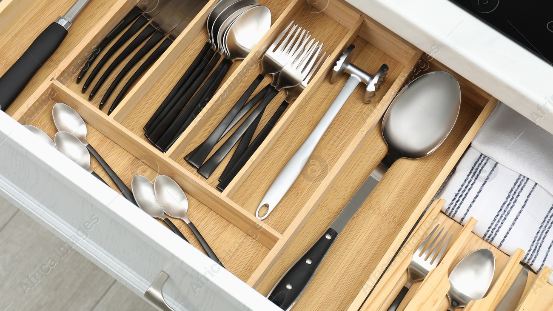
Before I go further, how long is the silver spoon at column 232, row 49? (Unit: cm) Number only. 20.0
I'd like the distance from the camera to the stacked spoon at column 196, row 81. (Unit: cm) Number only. 109.1
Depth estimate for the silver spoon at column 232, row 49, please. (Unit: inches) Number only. 43.6
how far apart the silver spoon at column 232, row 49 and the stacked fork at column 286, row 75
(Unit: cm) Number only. 6.9
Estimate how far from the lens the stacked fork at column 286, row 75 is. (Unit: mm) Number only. 1091
